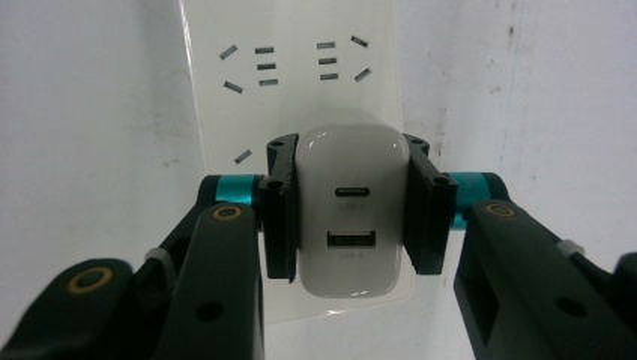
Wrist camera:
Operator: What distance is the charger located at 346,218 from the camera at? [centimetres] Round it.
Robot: About 10 centimetres from the camera.
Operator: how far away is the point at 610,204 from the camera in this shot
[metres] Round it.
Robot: 0.20 metres from the camera.
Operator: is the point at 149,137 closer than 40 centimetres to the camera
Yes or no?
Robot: Yes.
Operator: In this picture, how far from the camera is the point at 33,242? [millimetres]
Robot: It's about 155 millimetres away.
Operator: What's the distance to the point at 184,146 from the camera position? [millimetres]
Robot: I'd estimate 159 millimetres.
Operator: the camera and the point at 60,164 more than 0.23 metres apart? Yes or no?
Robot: No.
